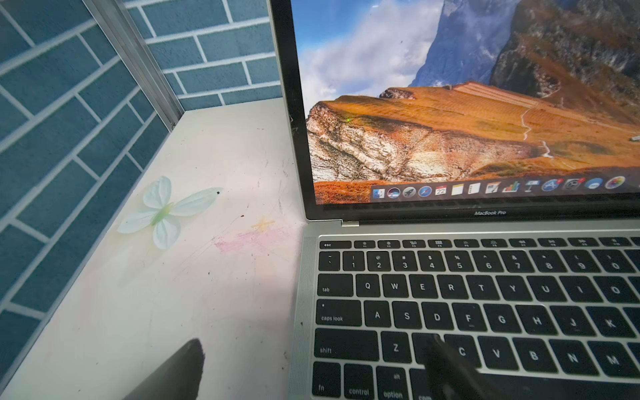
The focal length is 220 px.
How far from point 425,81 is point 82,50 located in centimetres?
42.4

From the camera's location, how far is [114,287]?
8.02 inches

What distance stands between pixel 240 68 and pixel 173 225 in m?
0.270

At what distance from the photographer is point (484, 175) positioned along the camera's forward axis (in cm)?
15.6

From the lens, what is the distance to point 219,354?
156mm

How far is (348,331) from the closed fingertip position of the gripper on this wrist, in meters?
0.058

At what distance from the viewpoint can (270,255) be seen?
0.198 metres

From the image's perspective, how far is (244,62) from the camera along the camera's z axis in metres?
0.362

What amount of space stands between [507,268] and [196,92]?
0.486 m

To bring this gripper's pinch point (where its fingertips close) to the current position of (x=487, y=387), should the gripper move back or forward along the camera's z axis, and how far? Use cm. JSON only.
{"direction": "back", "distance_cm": 3.0}

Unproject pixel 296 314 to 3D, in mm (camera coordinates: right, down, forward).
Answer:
(-12, 66, 158)

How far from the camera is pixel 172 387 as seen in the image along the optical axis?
7.2 cm

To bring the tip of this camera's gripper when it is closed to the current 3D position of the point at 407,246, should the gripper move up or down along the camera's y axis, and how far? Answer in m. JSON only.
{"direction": "up", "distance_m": 0.027}

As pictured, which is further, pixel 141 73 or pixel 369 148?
pixel 141 73

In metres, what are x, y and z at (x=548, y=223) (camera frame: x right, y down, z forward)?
(0.180, 0.006, 0.171)

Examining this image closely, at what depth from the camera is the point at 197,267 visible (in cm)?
20.2

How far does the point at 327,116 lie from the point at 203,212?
17.3 centimetres

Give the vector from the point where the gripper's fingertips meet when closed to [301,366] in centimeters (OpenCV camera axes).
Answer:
(-0.7, 3.7, 4.3)

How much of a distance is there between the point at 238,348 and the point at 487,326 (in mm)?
162

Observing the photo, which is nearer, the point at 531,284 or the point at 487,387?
the point at 487,387

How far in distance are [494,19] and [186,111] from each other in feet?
1.451

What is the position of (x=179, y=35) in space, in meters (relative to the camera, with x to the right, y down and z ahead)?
(-0.204, -0.256, 0.342)

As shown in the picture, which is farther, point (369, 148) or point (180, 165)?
point (180, 165)

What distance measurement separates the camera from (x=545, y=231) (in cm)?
16.7

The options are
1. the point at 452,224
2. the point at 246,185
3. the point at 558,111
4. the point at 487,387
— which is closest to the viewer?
the point at 487,387

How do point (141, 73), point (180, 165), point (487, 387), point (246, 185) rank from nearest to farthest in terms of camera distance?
point (487, 387)
point (246, 185)
point (180, 165)
point (141, 73)

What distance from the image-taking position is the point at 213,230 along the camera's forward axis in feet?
0.740
